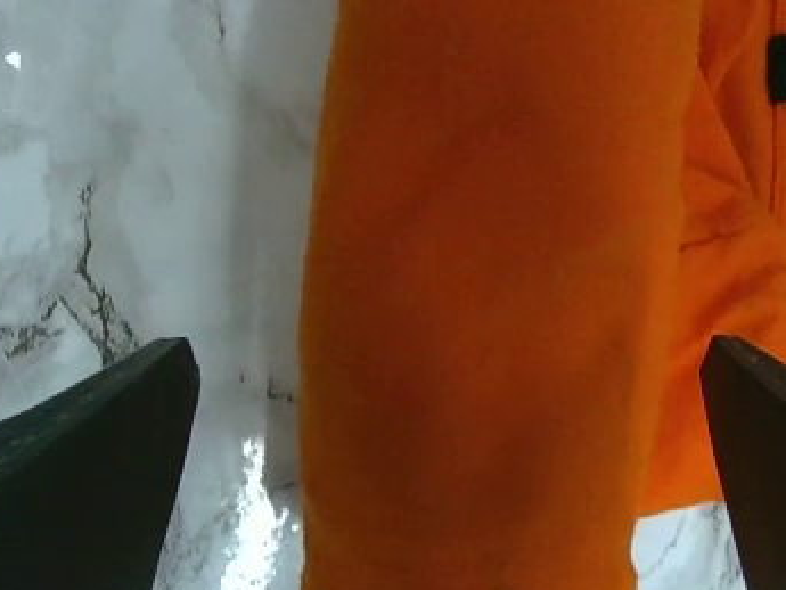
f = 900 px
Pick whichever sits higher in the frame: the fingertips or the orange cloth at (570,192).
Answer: the orange cloth at (570,192)
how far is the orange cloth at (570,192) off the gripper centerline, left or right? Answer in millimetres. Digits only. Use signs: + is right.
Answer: +21
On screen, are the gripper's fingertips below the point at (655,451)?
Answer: no
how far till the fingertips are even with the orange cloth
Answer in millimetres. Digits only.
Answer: 21
